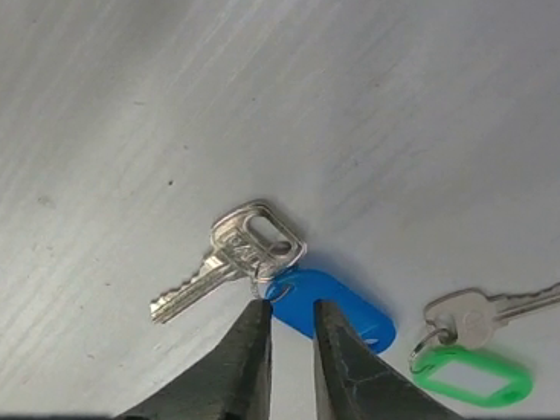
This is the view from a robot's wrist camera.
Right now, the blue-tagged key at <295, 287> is 20 mm from the gripper tips.
